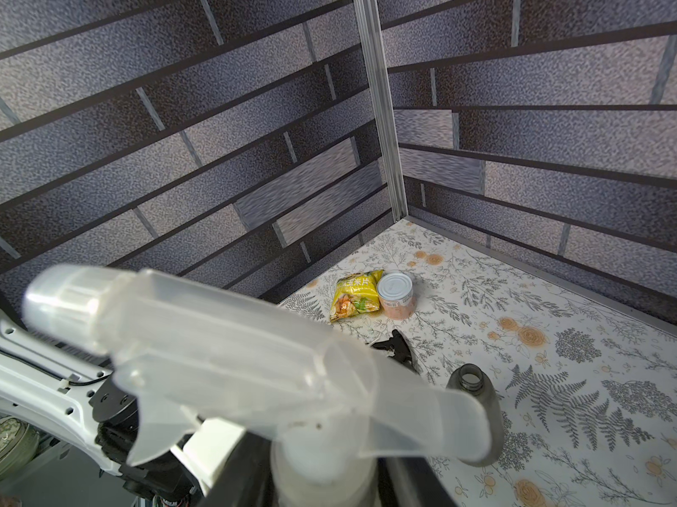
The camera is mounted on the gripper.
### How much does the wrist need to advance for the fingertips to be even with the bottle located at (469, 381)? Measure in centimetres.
About 17.9 centimeters, forward only.

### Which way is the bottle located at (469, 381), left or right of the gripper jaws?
The answer is right.

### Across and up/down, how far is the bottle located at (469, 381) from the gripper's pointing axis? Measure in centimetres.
It's 17.3 centimeters to the right and 18.8 centimeters down.

